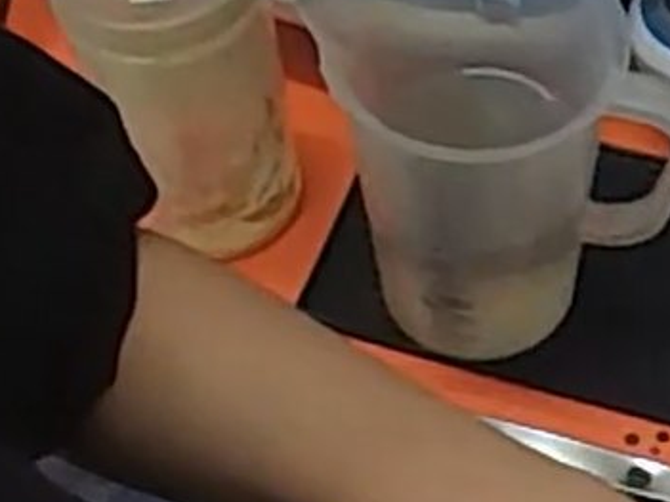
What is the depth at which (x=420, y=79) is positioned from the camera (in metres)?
0.627

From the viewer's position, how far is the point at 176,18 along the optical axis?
57.9 centimetres

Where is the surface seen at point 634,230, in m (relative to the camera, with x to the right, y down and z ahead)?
(0.129, -0.009, 0.606)

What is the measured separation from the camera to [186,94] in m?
0.657

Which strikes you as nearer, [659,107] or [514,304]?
[659,107]

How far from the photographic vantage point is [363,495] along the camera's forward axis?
1.123 ft

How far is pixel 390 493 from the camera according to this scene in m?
0.333

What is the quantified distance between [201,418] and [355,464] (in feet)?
0.192

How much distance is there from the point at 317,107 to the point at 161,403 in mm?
378

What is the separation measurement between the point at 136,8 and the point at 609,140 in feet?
0.866

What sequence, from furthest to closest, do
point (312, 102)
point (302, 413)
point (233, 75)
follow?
point (312, 102) → point (233, 75) → point (302, 413)

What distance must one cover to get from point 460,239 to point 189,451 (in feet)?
0.712

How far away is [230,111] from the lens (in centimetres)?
65.8

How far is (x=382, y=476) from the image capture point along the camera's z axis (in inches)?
13.23

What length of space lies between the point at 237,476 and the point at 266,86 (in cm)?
29.4

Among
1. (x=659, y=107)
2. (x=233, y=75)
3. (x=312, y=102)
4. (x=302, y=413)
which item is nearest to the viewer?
(x=302, y=413)

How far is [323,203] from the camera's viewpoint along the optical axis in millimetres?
763

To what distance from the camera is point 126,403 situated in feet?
1.326

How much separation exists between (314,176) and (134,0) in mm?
205

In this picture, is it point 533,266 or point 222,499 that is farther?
point 533,266

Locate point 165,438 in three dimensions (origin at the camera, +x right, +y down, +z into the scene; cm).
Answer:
(-4.7, 5.2, 39.6)

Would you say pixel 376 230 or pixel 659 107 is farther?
pixel 376 230

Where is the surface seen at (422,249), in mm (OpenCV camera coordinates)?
(37, -1, 605)
